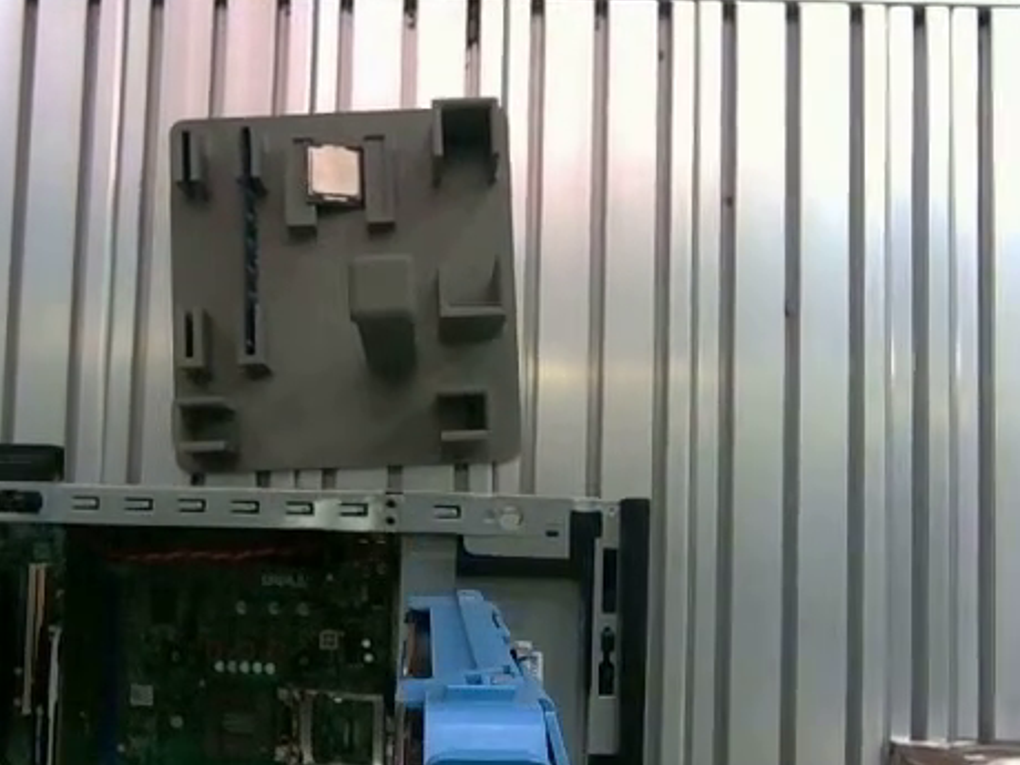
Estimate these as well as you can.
Q: Within the frame, could more equal-width items be lined up side by side to the right of the motherboard at (182,712) than to its left?
A: Yes.
Q: If the centre marker had to be moved to sit on the motherboard at (182,712), should the marker go left or right?
A: Left.
